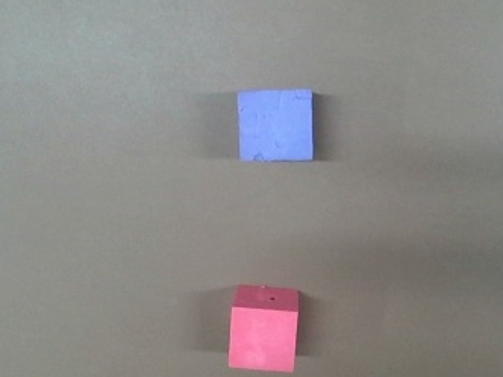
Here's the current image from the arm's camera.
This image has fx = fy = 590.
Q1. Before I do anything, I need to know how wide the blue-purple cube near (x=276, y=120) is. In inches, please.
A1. 2.3 in

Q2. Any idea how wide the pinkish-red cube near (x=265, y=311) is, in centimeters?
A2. 6.0 cm

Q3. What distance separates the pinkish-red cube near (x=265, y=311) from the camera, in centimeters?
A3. 52.6 cm

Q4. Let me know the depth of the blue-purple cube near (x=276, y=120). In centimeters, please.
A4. 49.0 cm

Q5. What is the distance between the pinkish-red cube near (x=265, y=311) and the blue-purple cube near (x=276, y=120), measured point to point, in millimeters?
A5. 169 mm

